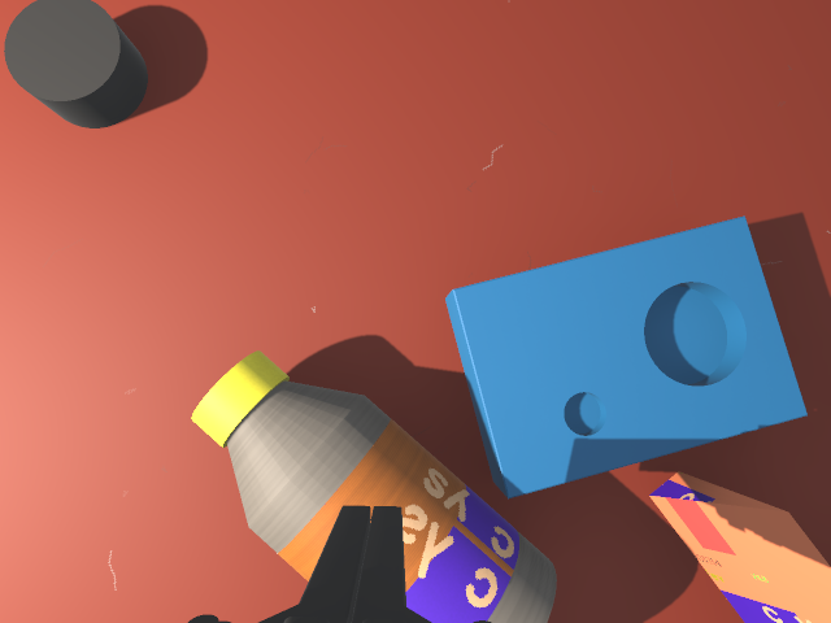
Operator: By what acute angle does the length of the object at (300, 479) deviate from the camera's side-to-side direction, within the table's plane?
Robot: 41°
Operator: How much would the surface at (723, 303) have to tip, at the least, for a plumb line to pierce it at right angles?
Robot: 89°
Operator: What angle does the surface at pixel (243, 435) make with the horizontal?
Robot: 35°
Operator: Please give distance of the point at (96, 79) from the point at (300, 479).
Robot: 15.6 cm
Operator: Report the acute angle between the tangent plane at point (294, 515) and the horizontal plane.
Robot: 19°
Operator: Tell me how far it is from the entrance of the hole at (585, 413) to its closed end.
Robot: 0.5 cm
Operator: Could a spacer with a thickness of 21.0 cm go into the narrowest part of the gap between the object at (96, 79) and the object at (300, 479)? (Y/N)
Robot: N
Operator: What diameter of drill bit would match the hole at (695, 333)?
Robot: 3.6 cm
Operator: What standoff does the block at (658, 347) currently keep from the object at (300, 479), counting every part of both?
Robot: 0.6 cm
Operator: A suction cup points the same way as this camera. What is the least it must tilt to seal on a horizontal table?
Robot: 6°
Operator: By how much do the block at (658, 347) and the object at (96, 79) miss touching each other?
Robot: 14.1 cm
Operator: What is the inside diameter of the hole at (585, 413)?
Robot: 1.4 cm
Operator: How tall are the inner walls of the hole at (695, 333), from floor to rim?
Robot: 1.1 cm
